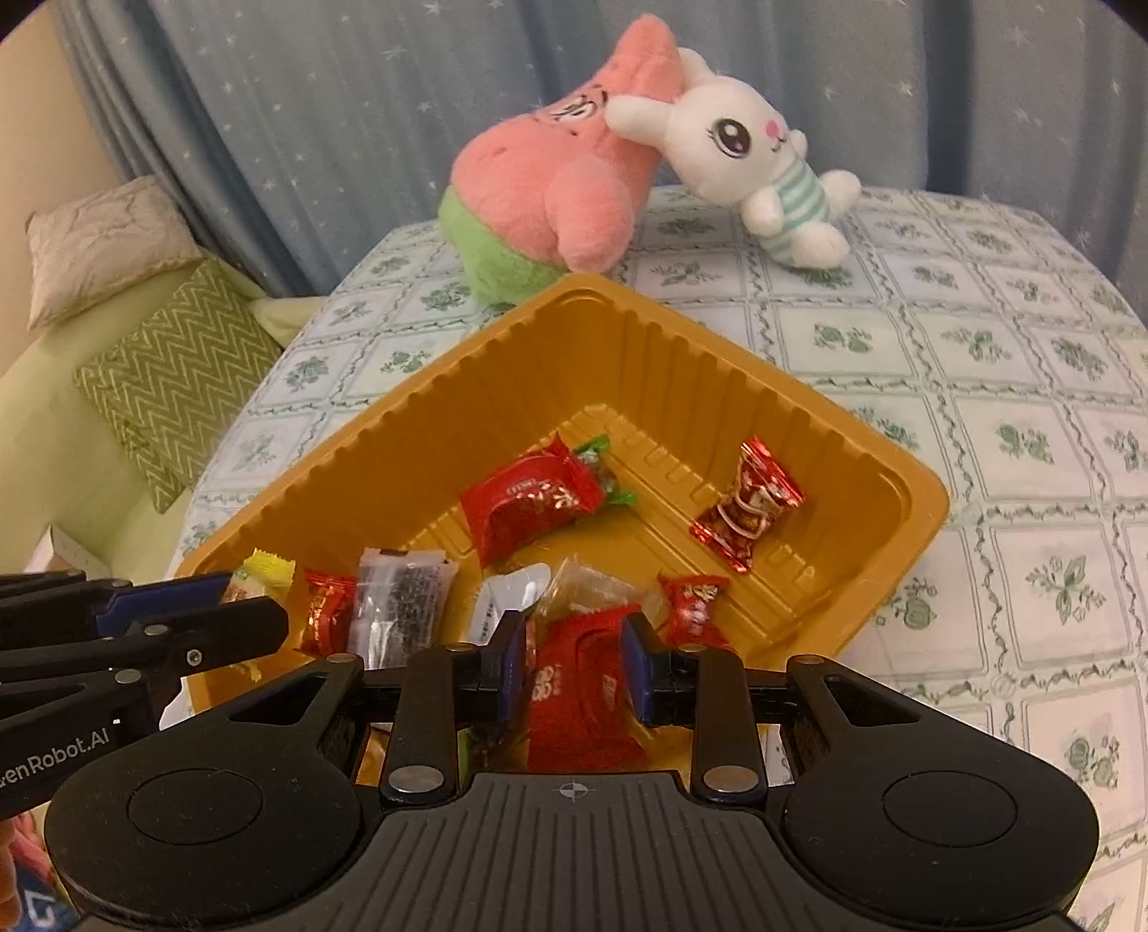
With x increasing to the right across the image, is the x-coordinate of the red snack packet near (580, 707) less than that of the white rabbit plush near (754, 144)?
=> Yes
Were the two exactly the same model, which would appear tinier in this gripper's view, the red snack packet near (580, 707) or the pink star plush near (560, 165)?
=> The pink star plush
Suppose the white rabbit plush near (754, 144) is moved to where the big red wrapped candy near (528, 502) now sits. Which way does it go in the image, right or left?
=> Left
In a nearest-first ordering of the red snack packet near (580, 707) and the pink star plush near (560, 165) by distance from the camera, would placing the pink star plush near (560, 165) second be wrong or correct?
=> Correct
